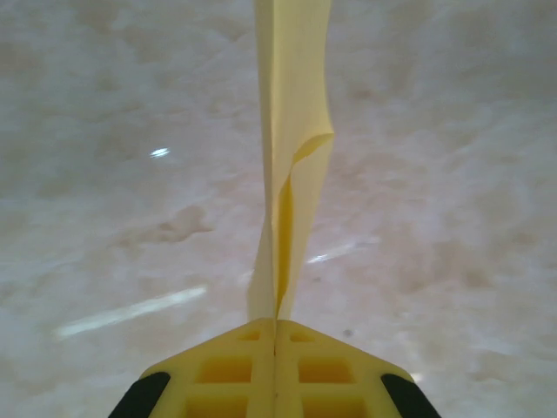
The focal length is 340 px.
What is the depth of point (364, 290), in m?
0.31
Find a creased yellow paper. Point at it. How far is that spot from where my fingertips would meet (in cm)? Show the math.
Where the fingertips would meet: at (275, 337), depth ≈ 9.4 cm
Creased yellow paper: at (297, 130), depth ≈ 33.7 cm
Forward = object depth - fingertip depth = 33.7 - 9.4 = 24.3 cm
Right of the fingertips ≈ 2.3 cm
Down from the fingertips ≈ -11.5 cm
Straight-line distance = √(forward² + right² + down²) = √(24.3² + 2.3² + (-11.5)²) = 27.0 cm
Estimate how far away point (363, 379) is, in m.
0.06
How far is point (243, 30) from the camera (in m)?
0.34
